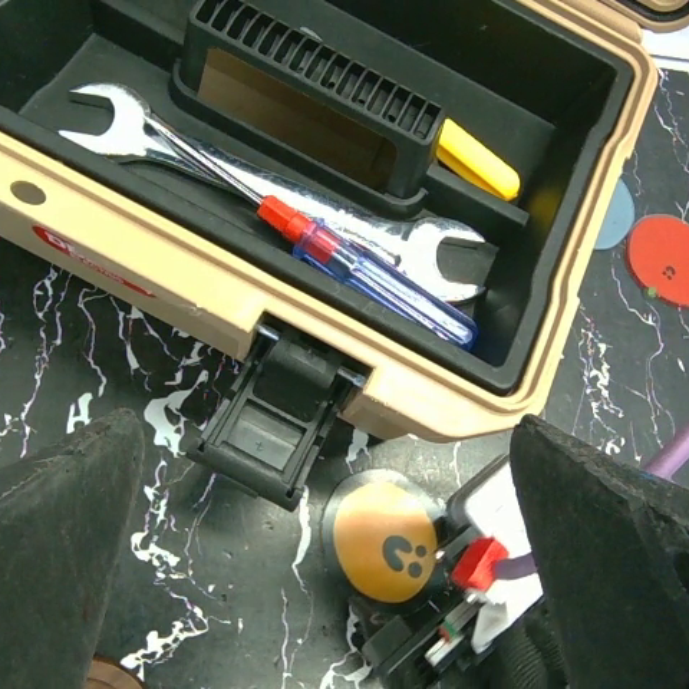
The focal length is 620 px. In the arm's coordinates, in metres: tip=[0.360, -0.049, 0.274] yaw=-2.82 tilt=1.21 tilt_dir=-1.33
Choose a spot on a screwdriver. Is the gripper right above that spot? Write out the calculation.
Screwdriver: pixel (348, 261)
Spot straight below the gripper: (276, 479)
Error right in the picture ≈ 0.031 m
Error up in the picture ≈ 0.102 m
Picture right, in the arm's axes = (cos(yaw), sin(yaw)) = (cos(-2.82), sin(-2.82)) = (-0.949, -0.316)
Picture up, in the arm's axes = (-sin(yaw), cos(yaw)) = (0.316, -0.949)
Move = error right · picture right + error up · picture up = 0.031 · (-0.949, -0.316) + 0.102 · (0.316, -0.949) = (0.003, -0.107) m
Target = tip + move = (0.360, -0.049) + (0.003, -0.107) = (0.363, -0.156) m
Distance to move = √(0.003² + (-0.107)²) = 0.107 m
Lined up (within 0.02 m)? 0.107 ≥ 0.02, so no
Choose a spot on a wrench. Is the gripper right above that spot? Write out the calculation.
Wrench: pixel (406, 243)
Spot straight below the gripper: (276, 479)
Error right in the picture ≈ 0.064 m
Error up in the picture ≈ 0.121 m
Picture right, in the arm's axes = (cos(yaw), sin(yaw)) = (cos(-2.82), sin(-2.82)) = (-0.949, -0.316)
Picture up, in the arm's axes = (-sin(yaw), cos(yaw)) = (0.316, -0.949)
Move = error right · picture right + error up · picture up = 0.064 · (-0.949, -0.316) + 0.121 · (0.316, -0.949) = (-0.022, -0.135) m
Target = tip + move = (0.360, -0.049) + (-0.022, -0.135) = (0.338, -0.184) m
Distance to move = √((-0.022)² + (-0.135)²) = 0.137 m
Lined up (within 0.02 m)? 0.137 ≥ 0.02, so no
